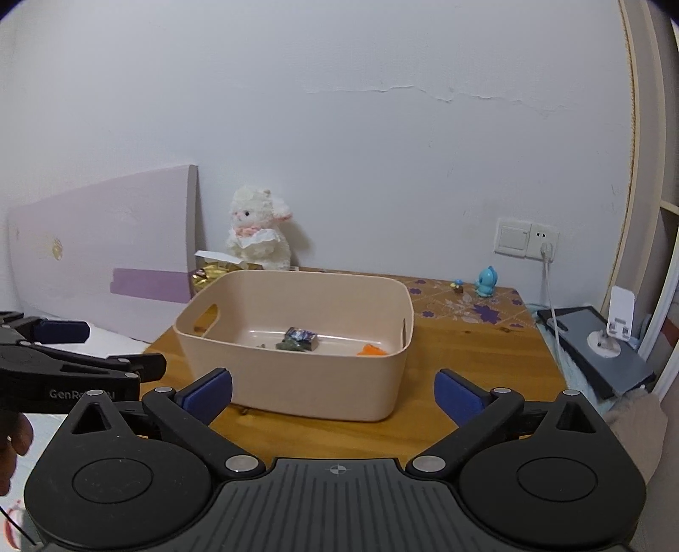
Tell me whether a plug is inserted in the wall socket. Yes, a white plug is in the wall socket.
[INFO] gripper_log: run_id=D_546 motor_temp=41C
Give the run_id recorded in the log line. D_546
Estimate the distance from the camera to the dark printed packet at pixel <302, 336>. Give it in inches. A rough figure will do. 20 inches
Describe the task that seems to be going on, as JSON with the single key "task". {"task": "moving small items into or out of a beige bin on a table"}
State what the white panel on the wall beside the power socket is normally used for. Switching lights on and off
